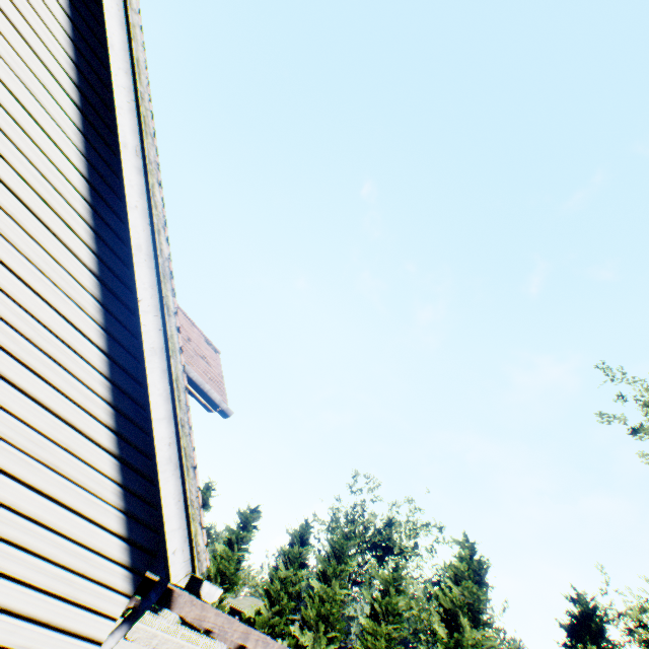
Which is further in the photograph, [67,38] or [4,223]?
[67,38]

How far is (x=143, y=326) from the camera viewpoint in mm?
3096

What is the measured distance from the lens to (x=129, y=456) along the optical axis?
319cm

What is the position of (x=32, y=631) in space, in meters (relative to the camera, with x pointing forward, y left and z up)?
(2.47, 2.22, -2.34)

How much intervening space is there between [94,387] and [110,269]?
119 cm

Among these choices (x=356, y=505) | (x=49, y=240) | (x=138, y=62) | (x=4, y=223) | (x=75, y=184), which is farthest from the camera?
(x=356, y=505)

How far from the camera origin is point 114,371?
3199 millimetres

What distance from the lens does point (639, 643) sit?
2944 cm

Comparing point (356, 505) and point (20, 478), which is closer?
point (20, 478)

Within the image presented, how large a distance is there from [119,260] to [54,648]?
3.33 m

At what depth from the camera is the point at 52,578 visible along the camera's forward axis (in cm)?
261

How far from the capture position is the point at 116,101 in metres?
3.22

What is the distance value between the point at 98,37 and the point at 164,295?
3061mm

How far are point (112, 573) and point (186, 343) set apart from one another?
3336 mm

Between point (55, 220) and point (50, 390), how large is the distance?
1.55 m

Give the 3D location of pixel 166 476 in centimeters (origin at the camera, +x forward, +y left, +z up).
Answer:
(305, 148, -143)

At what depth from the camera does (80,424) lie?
2914 millimetres

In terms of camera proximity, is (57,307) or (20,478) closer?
(20,478)

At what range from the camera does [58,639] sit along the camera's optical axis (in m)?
2.58

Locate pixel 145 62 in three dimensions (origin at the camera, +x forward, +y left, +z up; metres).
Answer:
(3.46, 1.91, 2.79)

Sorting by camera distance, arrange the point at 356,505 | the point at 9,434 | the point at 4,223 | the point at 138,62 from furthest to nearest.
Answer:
1. the point at 356,505
2. the point at 138,62
3. the point at 4,223
4. the point at 9,434

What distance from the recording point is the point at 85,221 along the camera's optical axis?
3.20 m

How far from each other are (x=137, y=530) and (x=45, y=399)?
1532 mm
